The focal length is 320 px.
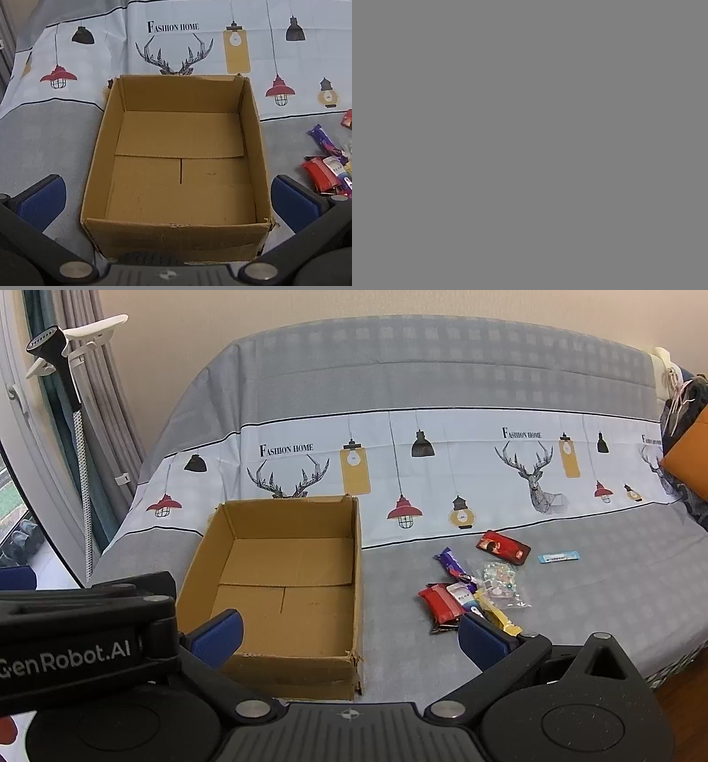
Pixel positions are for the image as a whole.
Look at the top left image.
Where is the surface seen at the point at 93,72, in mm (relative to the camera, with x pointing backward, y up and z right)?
(-664, 152, -182)

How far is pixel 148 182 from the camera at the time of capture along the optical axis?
0.608m

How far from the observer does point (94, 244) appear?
1.619ft

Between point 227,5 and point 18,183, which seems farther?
point 227,5

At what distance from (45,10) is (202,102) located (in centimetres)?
51.2

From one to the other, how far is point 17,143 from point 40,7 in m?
0.489

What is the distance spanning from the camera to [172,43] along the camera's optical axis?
74.8 centimetres

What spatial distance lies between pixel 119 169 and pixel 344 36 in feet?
2.296

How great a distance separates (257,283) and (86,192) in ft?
1.453

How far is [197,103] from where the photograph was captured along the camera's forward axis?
707 millimetres

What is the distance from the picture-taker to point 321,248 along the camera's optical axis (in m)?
0.071

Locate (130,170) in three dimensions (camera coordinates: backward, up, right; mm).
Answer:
(-626, -55, -90)

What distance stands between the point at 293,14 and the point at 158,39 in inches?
14.55

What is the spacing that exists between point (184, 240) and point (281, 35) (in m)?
0.575

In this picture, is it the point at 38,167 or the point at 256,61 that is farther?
the point at 256,61

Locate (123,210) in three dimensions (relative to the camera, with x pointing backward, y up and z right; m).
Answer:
(-0.569, -0.125, -0.097)

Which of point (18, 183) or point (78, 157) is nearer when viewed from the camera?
point (18, 183)

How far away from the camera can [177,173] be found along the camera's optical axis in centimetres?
62.3

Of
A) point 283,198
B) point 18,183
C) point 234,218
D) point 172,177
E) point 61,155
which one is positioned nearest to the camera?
point 283,198

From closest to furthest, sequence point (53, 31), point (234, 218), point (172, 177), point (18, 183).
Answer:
point (18, 183), point (234, 218), point (172, 177), point (53, 31)

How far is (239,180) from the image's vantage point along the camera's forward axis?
23.73 inches

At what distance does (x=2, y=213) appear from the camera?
0.084 m

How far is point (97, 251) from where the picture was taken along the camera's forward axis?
0.509m
